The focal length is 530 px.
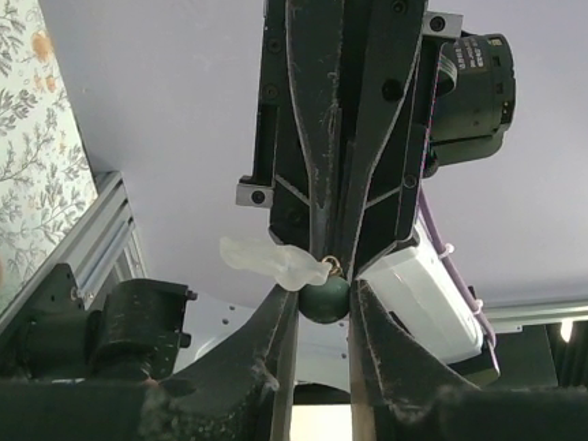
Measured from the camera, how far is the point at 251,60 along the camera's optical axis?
679mm

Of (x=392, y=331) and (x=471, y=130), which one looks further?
(x=471, y=130)

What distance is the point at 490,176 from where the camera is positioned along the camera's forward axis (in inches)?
29.19

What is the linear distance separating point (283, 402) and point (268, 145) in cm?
15.9

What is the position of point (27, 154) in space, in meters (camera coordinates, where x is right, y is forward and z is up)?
(-0.263, 0.542, 0.065)

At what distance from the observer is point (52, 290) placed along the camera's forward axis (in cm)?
54.5

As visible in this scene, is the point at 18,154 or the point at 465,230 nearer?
the point at 18,154

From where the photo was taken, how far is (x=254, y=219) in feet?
2.647

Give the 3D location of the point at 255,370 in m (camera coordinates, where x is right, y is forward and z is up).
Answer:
(-0.006, 0.084, -0.024)

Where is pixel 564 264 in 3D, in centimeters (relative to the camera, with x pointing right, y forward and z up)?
(43.5, 82.2, -7.0)

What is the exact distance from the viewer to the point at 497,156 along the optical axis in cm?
72.4

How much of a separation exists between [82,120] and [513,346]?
834 mm

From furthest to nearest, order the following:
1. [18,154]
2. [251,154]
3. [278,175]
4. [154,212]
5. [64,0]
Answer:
[154,212] → [251,154] → [64,0] → [18,154] → [278,175]

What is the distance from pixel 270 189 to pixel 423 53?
0.085 meters

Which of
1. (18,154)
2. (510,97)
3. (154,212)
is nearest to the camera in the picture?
(510,97)

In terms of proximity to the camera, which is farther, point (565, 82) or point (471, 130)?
point (565, 82)

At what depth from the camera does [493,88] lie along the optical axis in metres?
0.278

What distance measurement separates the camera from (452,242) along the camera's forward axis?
805mm

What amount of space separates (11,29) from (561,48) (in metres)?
0.621

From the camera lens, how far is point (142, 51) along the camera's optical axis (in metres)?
0.672

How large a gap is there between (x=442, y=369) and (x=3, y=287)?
489 millimetres

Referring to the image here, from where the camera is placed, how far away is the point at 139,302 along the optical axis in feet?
1.557

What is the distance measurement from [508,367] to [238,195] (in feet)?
2.933
